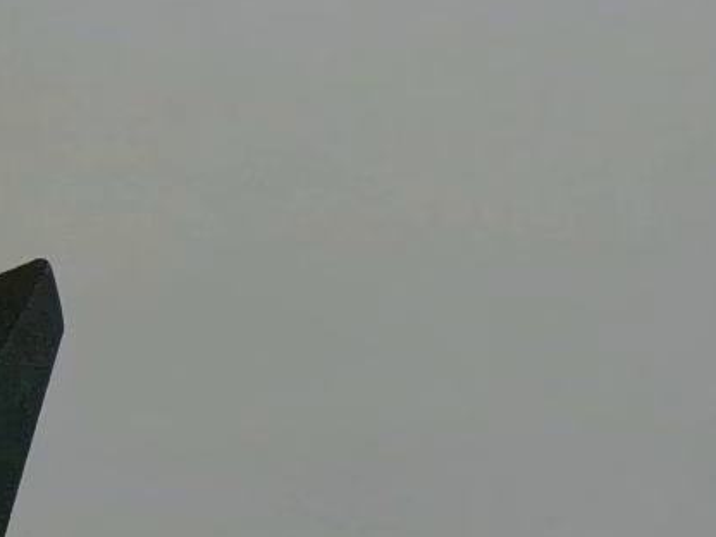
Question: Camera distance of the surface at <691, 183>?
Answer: 39 cm

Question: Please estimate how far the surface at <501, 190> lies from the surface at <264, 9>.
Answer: 18 cm

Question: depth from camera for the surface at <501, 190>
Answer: 39 cm

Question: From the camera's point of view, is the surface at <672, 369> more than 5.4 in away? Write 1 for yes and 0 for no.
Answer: 1

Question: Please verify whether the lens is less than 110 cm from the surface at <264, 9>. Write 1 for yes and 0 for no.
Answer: 1

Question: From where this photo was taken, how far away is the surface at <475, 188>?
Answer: 40 cm

